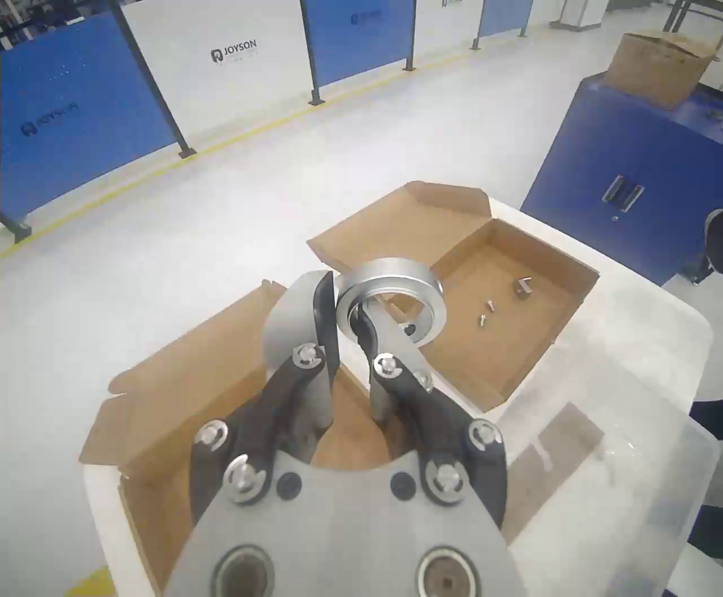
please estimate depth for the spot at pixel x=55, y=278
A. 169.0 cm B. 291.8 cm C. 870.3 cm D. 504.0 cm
A
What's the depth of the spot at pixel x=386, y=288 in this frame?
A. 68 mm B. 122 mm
B
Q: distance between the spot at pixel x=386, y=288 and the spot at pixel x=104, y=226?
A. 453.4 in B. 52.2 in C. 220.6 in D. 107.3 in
D
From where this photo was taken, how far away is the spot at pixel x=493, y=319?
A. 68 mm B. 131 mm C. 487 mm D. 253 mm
C
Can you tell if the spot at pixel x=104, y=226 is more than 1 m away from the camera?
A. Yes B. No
A
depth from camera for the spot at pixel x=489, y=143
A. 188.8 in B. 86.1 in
B
